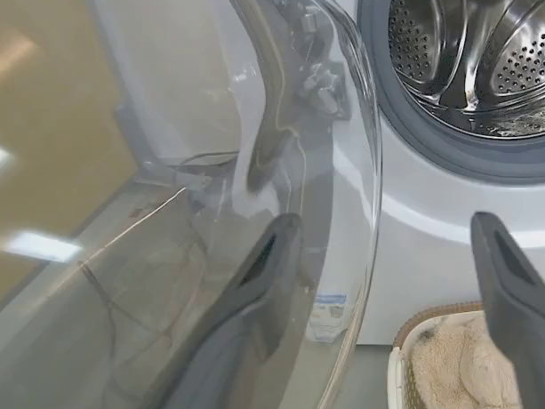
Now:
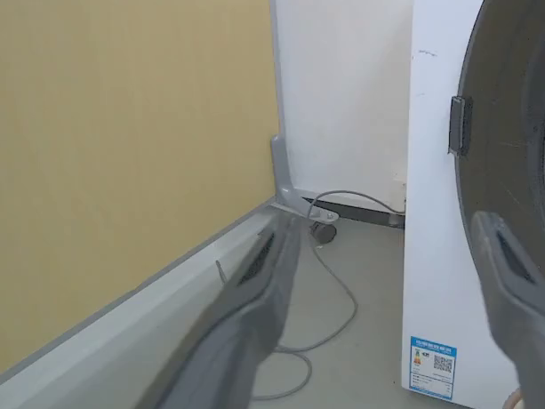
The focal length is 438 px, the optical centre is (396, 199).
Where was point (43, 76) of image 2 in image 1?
out of view
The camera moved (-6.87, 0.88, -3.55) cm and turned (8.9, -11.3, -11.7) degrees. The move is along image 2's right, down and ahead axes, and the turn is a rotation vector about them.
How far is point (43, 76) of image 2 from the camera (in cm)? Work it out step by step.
In image 1: out of view, so can't triangulate
Depth ≈ 61.2 cm
